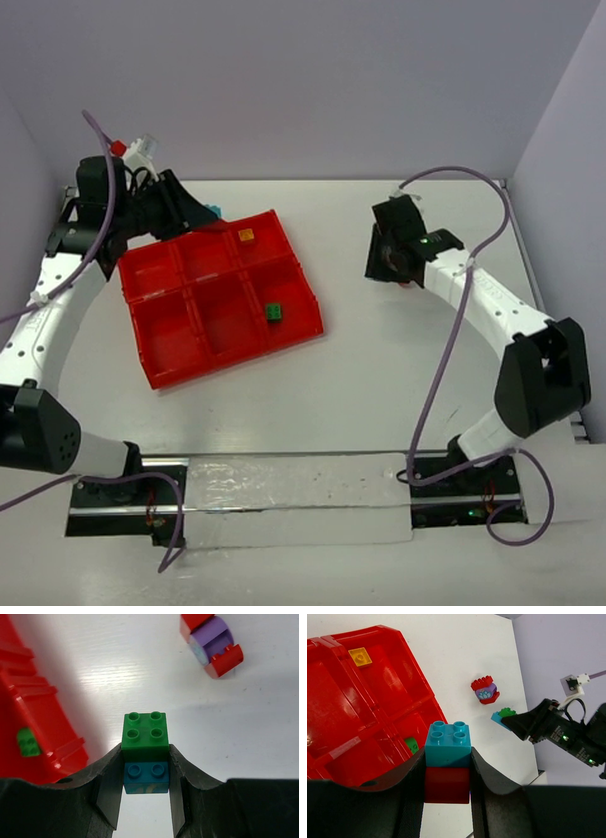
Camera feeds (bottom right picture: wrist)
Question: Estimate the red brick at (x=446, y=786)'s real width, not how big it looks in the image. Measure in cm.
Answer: roughly 3 centimeters

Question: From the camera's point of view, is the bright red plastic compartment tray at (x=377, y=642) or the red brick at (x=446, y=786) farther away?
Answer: the bright red plastic compartment tray

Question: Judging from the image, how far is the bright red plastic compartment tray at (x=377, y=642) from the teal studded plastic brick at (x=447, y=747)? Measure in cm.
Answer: roughly 35 centimeters

